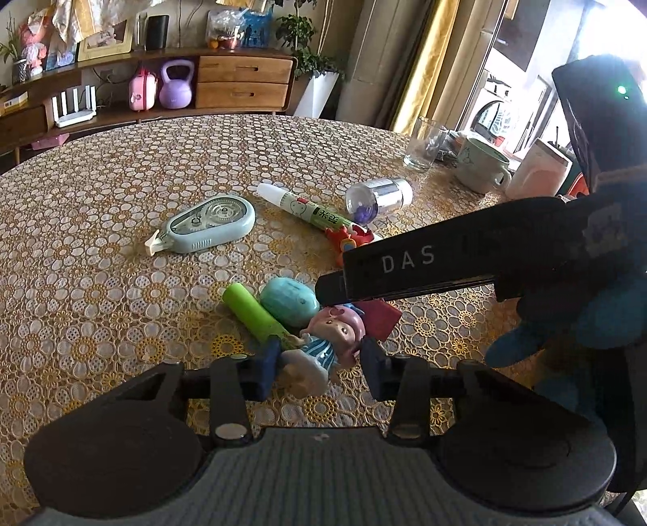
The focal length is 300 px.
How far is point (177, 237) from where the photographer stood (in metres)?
0.207

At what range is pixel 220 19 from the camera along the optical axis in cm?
108.6

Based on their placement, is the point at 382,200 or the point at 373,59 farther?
the point at 373,59

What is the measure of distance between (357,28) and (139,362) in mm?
1935

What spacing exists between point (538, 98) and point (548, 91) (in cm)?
17.4

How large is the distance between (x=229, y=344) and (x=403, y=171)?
1.188ft

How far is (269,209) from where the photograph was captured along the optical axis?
0.924 feet

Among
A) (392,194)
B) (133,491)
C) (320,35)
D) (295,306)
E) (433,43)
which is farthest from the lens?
(320,35)

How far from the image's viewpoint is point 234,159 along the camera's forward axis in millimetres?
339

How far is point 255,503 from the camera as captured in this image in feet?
0.129

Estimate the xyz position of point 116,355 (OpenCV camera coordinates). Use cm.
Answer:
(-12.4, 5.2, 14.8)

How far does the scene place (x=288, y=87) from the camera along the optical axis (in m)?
1.430

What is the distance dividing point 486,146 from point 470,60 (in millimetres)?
1393

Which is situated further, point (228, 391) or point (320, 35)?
point (320, 35)

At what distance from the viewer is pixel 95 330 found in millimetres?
153

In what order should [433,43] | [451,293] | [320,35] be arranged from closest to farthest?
1. [451,293]
2. [433,43]
3. [320,35]

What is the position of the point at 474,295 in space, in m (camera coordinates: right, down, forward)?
(0.145, 0.025, 0.262)

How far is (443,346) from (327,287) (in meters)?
0.125

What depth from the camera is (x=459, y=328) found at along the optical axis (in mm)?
228

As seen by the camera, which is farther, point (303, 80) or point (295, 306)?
point (303, 80)

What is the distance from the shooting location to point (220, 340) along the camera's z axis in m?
0.177

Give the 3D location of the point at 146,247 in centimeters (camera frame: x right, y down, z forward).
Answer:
(-12.9, -1.6, 19.8)

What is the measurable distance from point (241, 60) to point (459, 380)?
63.48 inches
